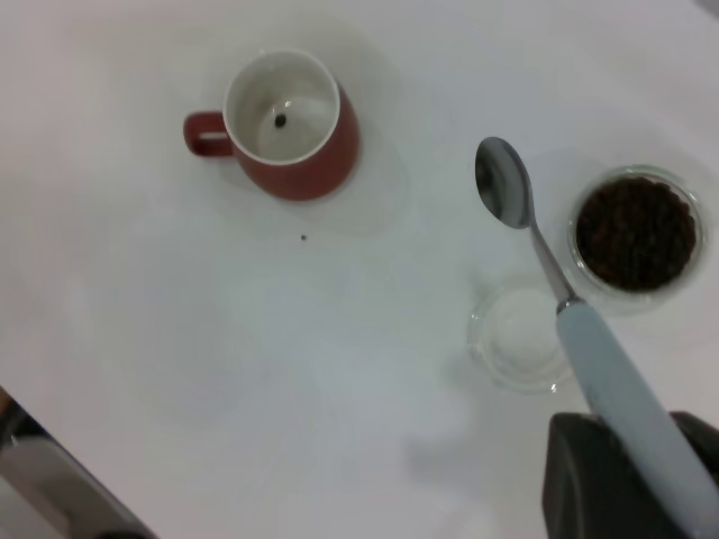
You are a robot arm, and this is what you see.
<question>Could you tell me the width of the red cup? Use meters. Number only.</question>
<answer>0.107</answer>
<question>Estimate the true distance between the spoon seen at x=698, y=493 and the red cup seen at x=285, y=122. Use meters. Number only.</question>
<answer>0.435</answer>
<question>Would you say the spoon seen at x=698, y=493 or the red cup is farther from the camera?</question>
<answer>red cup</answer>
